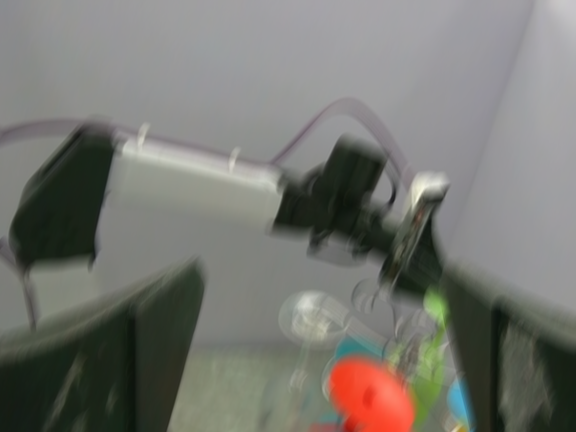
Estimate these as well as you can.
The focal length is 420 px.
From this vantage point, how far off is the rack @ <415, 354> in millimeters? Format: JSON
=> {"result_mm": 414}
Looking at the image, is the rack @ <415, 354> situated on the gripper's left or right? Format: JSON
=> {"result": "right"}
